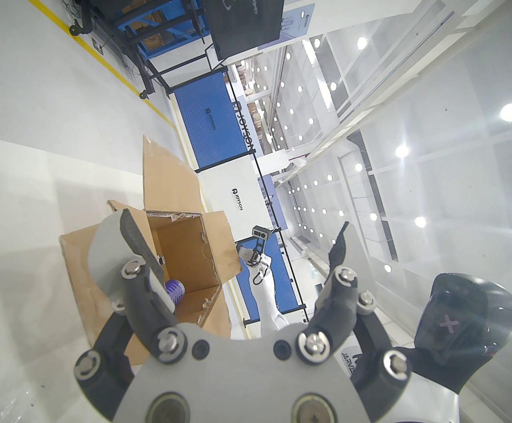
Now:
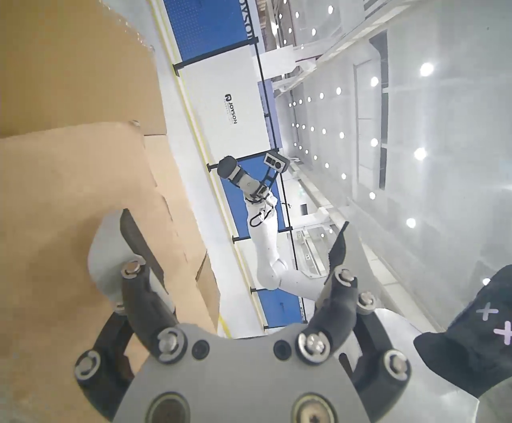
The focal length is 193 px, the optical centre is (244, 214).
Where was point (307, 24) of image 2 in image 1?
[294, 133]
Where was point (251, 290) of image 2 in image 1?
hidden
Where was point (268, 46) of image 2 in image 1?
[265, 151]
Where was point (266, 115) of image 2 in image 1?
[267, 203]
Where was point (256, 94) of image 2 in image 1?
[257, 187]
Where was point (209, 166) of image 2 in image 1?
hidden
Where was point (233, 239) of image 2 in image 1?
[245, 322]
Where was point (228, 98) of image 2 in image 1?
[234, 191]
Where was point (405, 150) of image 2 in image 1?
[405, 220]
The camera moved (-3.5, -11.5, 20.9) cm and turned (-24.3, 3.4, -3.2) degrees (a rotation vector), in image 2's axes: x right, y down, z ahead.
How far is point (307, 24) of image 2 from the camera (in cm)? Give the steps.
Same point in image 1: (294, 133)
Lens distortion: too large to triangulate
Depth ≈ 464.9 cm
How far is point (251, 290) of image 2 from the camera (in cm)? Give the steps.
Same point in image 1: hidden, so can't triangulate
Depth ≈ 407.3 cm
